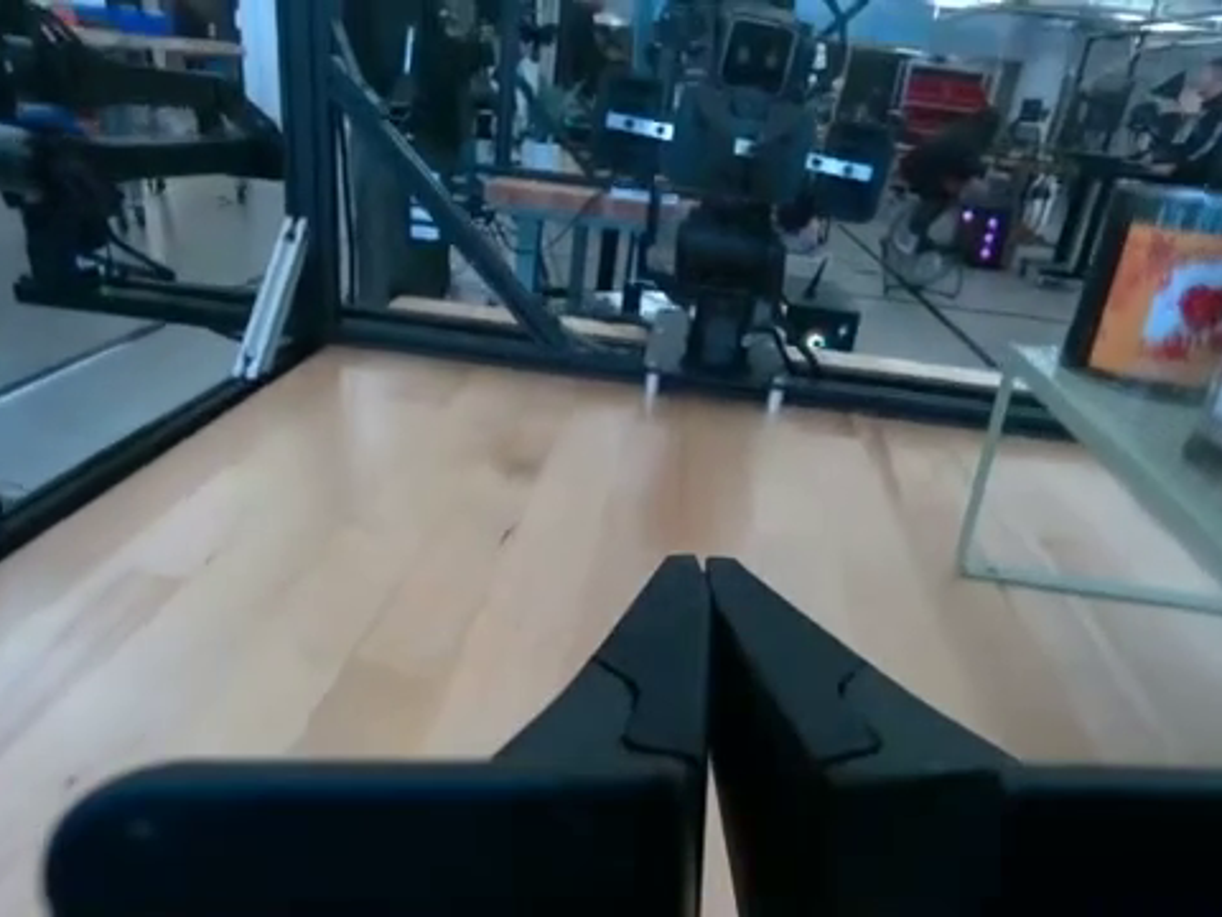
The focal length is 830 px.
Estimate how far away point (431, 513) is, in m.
0.48
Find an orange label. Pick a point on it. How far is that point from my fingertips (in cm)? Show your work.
Where the fingertips would meet: pixel (710, 597), depth ≈ 10.9 cm
Orange label: pixel (1185, 271), depth ≈ 35.8 cm
Forward = object depth − fingertip depth = 35.8 − 10.9 = 24.9 cm
Right of the fingertips ≈ 23.2 cm
Down from the fingertips ≈ -9.9 cm
Straight-line distance = √(forward² + right² + down²) = √(24.9² + 23.2² + (-9.9)²) = 35.4 cm
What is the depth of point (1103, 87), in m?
4.07
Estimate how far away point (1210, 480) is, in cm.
29.0
